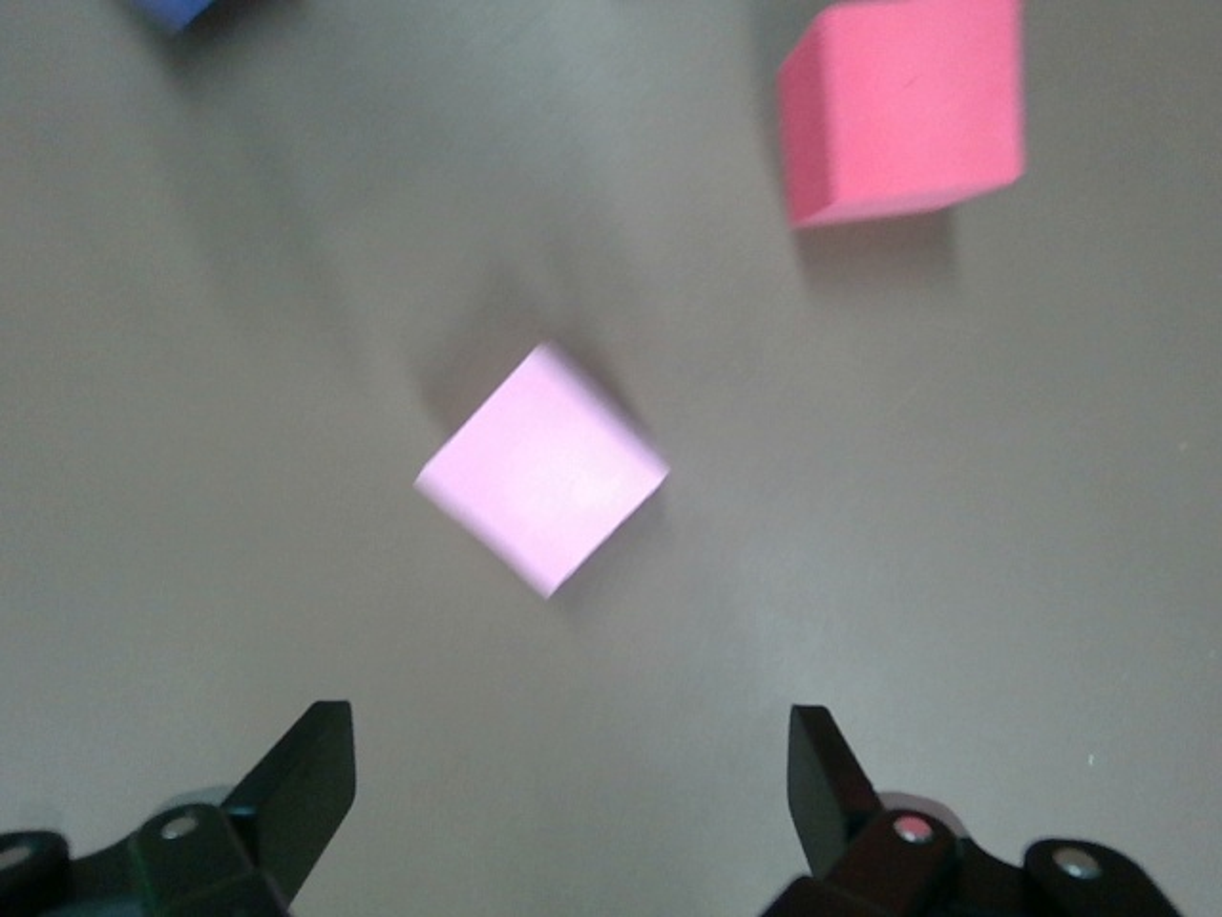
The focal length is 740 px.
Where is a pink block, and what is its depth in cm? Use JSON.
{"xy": [902, 90], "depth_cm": 23.2}
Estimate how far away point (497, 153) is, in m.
0.293
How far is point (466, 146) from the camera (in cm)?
29.2
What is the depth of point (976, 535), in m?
0.324
